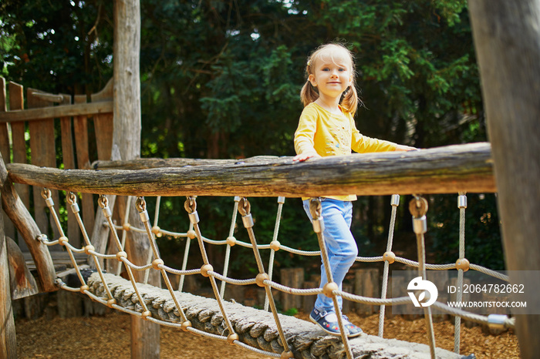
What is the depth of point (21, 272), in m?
2.514
